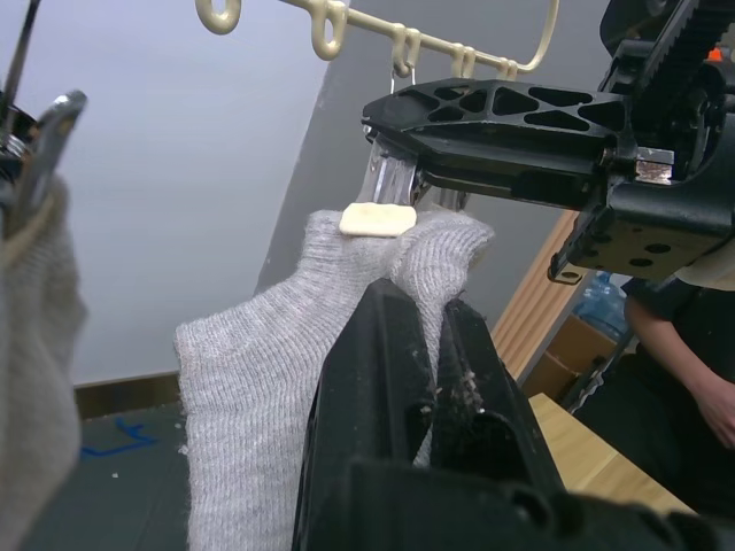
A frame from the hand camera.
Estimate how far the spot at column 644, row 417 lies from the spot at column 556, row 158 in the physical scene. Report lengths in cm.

99.9 cm.

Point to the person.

column 677, row 366

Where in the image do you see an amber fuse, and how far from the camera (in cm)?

Not found.

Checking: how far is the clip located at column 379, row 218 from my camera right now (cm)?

12.0 cm.

